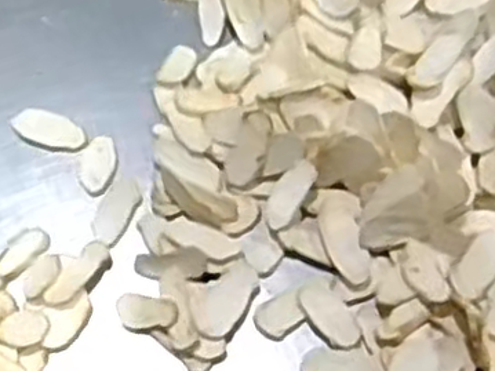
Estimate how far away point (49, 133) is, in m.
0.496
